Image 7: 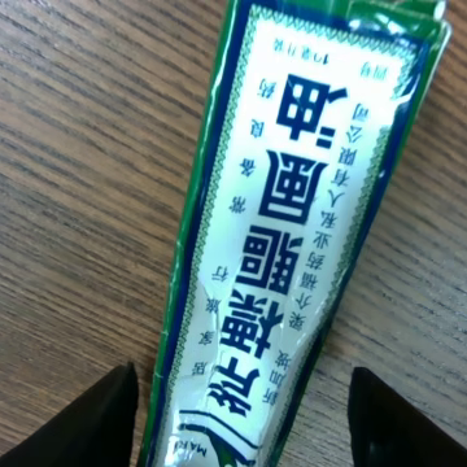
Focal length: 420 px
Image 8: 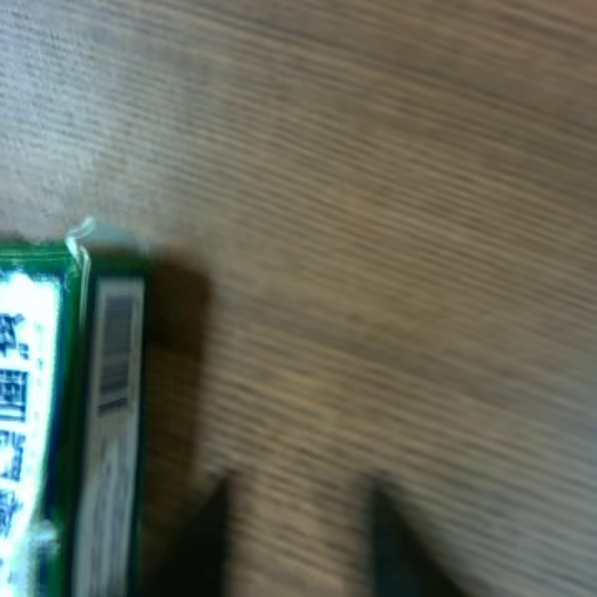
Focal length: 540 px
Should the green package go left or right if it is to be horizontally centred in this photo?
right
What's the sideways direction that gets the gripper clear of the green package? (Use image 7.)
left
